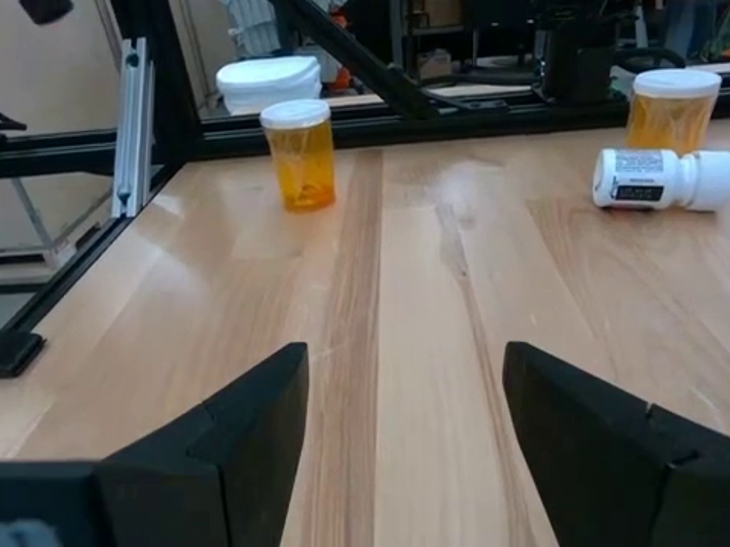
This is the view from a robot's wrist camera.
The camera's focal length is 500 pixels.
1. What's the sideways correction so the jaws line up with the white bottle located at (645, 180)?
Something like 15.1 centimeters right.
